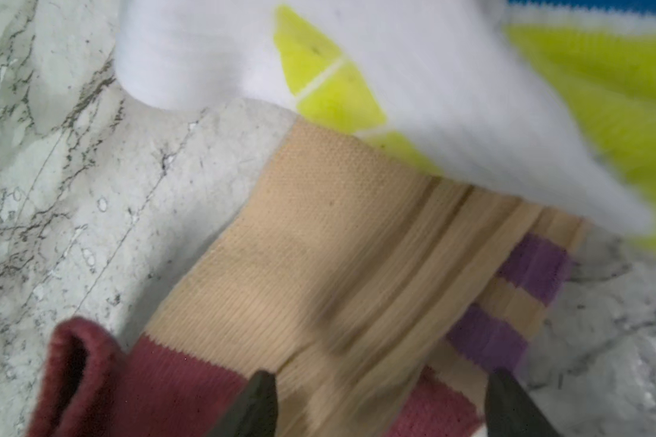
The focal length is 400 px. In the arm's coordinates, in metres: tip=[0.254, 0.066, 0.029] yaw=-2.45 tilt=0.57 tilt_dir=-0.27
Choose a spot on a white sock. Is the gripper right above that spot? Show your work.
White sock: pixel (303, 3)
Going straight down, the gripper lands at: (386, 392)
Offset right in the picture ≈ -0.006 m
Offset up in the picture ≈ 0.079 m
Picture right, in the arm's axes = (cos(yaw), sin(yaw)) = (cos(-2.45), sin(-2.45)) = (-0.770, -0.638)
Picture up, in the arm's axes = (-sin(yaw), cos(yaw)) = (0.638, -0.770)
Move = offset right * picture right + offset up * picture up = -0.006 * (-0.770, -0.638) + 0.079 * (0.638, -0.770) = (0.055, -0.057) m
Target = tip + move = (0.254, 0.066) + (0.055, -0.057) = (0.309, 0.009) m
Distance to move = sqrt(0.055^2 + (-0.057)^2) = 0.079 m
Lined up (within 0.02 m)? 0.079 >= 0.02, so no
